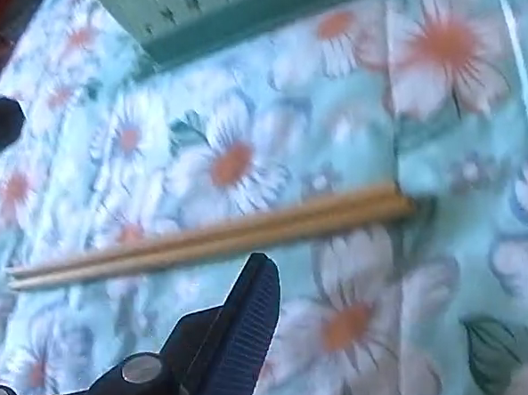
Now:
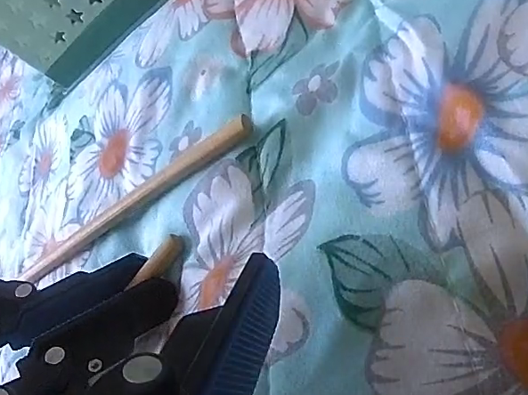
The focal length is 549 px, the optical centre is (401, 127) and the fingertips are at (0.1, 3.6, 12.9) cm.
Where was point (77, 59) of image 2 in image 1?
[183, 43]
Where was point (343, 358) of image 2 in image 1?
out of view
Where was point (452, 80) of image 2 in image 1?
out of view
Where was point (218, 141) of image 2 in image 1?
[371, 201]
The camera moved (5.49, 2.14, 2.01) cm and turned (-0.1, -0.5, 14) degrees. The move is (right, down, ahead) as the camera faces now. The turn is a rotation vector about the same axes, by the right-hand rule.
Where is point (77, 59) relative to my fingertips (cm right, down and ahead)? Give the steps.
In image 1: (183, 43)
Lens distortion: too large to triangulate
Depth ≈ 27.2 cm
Right of the camera ≈ -18.5 cm
Down from the camera ≈ -3.9 cm
Offset = (right, down, depth) - fingertips = (-18.5, -3.9, 27.2) - (0.1, 3.6, 12.9) = (-18.6, -7.5, 14.3) cm
Would the fingertips close on that exact spot? no
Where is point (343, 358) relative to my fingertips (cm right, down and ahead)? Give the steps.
In image 1: out of view, so can't triangulate
Depth ≈ 12.2 cm
Right of the camera ≈ -1.4 cm
Down from the camera ≈ 5.5 cm
Offset = (right, down, depth) - fingertips = (-1.4, 5.5, 12.2) - (0.1, 3.6, 12.9) = (-1.5, 1.9, -0.7) cm
Would the fingertips close on that exact spot? maybe
